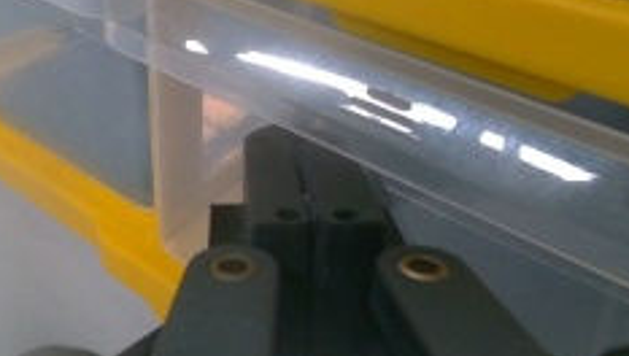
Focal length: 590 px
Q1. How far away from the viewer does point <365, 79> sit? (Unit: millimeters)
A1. 76 millimeters

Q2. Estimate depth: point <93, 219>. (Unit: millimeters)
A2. 167 millimeters

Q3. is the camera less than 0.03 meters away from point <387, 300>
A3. no

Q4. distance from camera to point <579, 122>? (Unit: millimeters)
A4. 68 millimeters

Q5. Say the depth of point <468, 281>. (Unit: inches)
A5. 2.8 inches

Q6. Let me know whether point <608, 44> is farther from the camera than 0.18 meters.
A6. no

